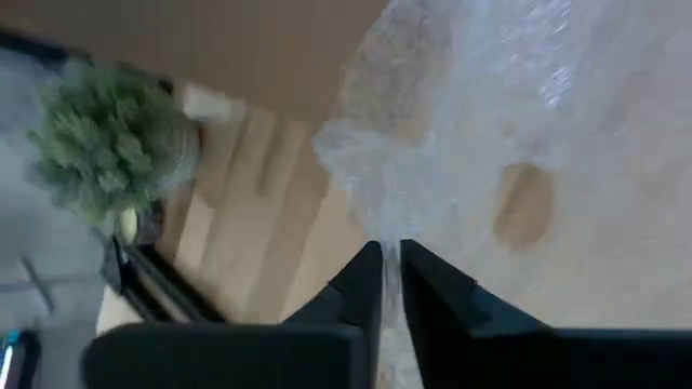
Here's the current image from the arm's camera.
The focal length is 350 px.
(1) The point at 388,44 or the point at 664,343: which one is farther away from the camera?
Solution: The point at 388,44
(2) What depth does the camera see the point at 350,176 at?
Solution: 28.6 cm
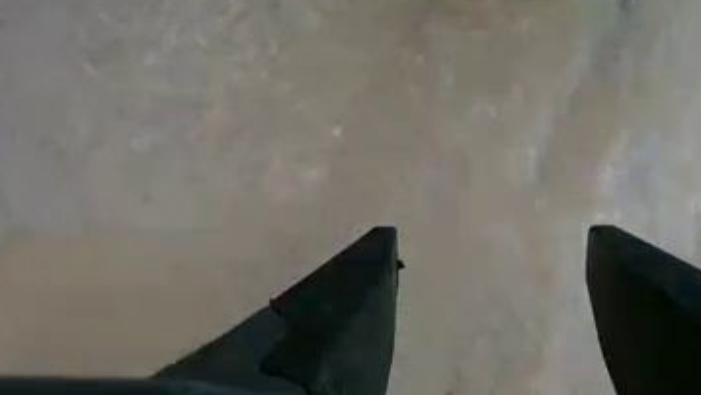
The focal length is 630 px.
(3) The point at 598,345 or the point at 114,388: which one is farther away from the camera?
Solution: The point at 598,345
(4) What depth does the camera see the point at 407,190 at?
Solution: 14.8 cm
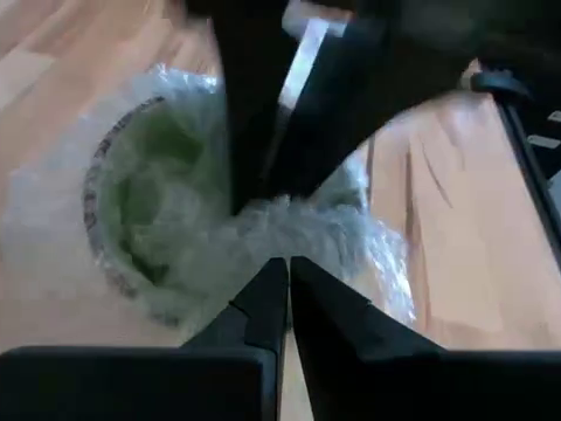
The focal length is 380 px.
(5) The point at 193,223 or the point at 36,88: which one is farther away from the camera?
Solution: The point at 36,88
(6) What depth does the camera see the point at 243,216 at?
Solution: 12.9 cm
